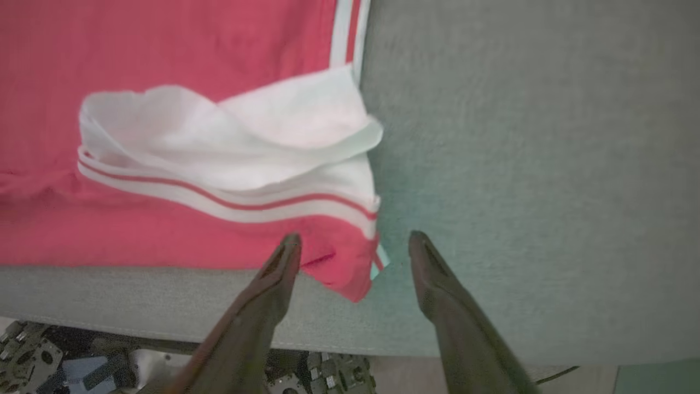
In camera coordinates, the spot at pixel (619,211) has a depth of 5.7 in.
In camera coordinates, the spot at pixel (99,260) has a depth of 6.3 in.
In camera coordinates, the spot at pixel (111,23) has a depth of 5.4 in.
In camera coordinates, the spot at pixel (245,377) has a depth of 2.5 in.
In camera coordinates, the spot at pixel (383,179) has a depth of 5.7 in.
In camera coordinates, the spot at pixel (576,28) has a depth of 5.1 in.
